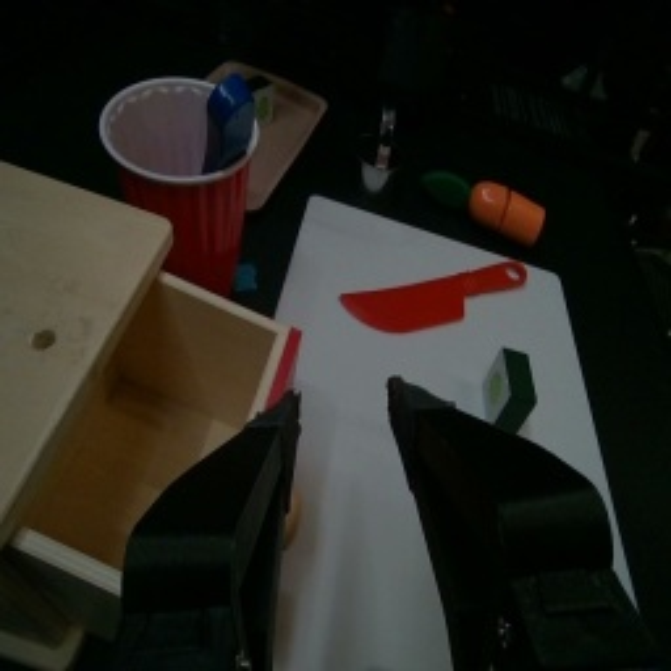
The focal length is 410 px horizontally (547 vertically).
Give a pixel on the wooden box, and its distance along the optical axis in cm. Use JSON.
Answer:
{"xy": [66, 302], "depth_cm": 17.5}

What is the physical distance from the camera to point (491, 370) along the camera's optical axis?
304mm

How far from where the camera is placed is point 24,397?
15.1cm

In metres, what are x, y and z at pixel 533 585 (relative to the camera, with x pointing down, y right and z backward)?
(0.032, 0.034, -0.070)

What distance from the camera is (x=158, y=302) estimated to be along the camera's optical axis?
215 millimetres

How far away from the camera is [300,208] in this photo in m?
0.409

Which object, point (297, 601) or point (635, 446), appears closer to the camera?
point (297, 601)

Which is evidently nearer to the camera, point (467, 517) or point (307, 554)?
point (467, 517)

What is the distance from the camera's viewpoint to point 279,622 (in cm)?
22.1

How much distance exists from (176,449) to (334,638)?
12.6cm

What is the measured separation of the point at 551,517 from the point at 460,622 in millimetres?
41

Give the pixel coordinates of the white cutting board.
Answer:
(394, 460)

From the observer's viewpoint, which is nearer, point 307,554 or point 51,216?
point 51,216

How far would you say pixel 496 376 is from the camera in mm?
295

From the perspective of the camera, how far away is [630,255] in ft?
1.505

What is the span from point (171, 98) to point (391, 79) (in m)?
0.333

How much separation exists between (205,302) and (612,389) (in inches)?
13.55

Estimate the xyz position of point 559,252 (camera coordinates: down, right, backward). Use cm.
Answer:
(-7.4, 24.5, -44.2)

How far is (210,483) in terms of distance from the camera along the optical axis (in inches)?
3.39
